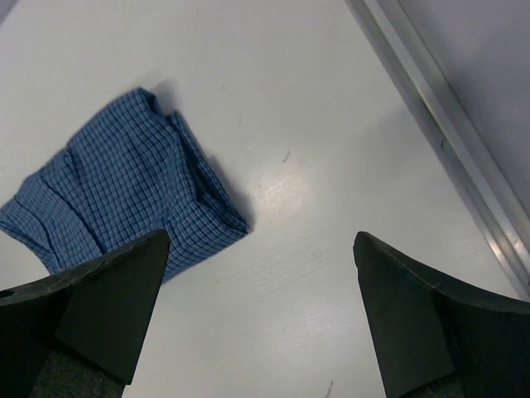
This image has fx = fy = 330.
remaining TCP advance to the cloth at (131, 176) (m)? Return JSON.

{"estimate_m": 0.170}

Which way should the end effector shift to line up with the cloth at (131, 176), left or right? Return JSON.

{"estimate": "left"}

